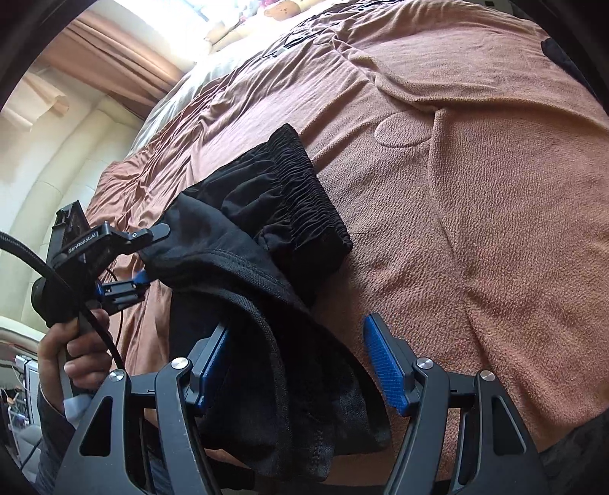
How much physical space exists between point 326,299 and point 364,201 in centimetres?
7.8

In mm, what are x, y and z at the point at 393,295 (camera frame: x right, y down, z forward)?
(54, 21, 133)

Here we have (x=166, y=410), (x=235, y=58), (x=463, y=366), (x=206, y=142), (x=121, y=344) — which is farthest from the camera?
(x=235, y=58)

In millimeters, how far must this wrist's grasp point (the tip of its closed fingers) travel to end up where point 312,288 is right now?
32

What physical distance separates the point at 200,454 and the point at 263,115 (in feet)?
1.37

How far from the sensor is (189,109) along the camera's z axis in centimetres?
71.1

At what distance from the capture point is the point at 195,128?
19.86 inches

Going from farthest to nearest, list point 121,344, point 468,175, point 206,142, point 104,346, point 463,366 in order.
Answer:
point 206,142, point 121,344, point 104,346, point 468,175, point 463,366

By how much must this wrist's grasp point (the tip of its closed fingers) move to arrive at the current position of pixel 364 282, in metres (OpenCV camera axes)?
(0.038, -0.022, 0.018)

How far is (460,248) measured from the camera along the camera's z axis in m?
0.12

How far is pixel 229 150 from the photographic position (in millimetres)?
352

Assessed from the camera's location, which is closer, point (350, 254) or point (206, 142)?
point (350, 254)

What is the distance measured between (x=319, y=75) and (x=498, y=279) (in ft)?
1.25

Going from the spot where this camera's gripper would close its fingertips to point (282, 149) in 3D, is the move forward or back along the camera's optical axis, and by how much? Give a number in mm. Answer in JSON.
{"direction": "forward", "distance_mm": 48}

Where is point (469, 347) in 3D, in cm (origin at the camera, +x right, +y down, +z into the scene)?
(8.8, 4.6, 9.7)

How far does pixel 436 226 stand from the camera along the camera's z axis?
13.1cm

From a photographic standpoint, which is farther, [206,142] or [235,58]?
[235,58]

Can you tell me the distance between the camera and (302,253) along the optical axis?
5.39 inches

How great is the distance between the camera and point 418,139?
0.520 ft

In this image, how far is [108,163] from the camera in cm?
114.7

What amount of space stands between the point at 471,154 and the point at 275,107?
0.31 m

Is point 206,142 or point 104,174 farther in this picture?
point 104,174

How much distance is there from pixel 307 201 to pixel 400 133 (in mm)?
111

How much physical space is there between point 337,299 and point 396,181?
9.7 cm

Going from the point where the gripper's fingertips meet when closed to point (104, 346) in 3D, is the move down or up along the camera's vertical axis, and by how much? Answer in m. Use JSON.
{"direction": "down", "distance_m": 0.057}

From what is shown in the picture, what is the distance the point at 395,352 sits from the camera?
0.08m

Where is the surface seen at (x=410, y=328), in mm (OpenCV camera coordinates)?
(60, 38, 119)
